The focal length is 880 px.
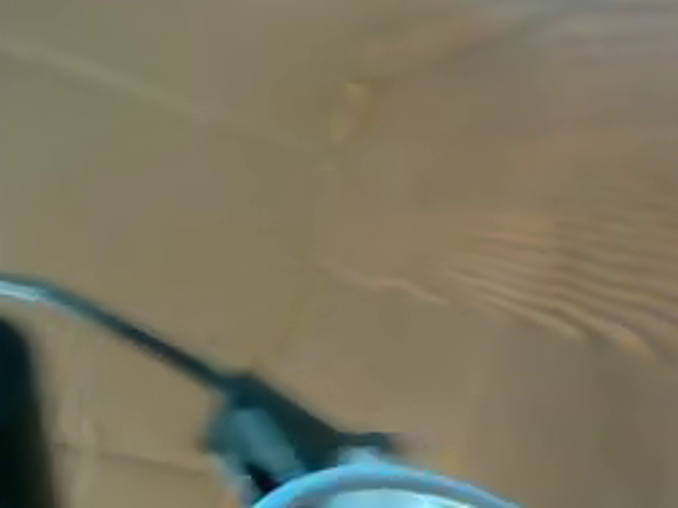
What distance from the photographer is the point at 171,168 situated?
92.9cm

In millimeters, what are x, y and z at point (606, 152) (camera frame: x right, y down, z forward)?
(174, -66, 624)

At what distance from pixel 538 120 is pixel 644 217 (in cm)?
15.2

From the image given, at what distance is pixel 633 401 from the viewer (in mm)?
539

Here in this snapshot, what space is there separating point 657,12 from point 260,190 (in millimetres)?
466

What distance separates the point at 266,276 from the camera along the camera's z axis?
98.6 cm

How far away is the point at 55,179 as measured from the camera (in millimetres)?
879

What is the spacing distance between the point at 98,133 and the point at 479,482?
0.520 m

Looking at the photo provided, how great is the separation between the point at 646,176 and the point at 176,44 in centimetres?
52.0

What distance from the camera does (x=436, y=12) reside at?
0.902 meters

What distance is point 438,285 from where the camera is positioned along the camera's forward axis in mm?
753

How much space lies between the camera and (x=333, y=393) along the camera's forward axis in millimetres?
861

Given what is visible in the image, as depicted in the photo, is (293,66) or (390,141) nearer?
(390,141)

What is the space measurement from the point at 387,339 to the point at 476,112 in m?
0.210

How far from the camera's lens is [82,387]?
2.985ft

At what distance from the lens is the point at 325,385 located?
2.873ft

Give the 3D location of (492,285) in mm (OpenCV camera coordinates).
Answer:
(113, 25, 690)

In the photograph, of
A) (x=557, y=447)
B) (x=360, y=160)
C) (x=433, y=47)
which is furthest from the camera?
(x=360, y=160)

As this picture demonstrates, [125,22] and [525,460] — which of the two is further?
[125,22]

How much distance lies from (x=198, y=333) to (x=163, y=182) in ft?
0.560

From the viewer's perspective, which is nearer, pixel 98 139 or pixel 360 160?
pixel 98 139

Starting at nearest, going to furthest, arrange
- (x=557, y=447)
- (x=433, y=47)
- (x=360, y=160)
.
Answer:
1. (x=557, y=447)
2. (x=433, y=47)
3. (x=360, y=160)

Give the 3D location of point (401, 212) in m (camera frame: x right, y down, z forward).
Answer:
(0.055, -0.038, 0.844)
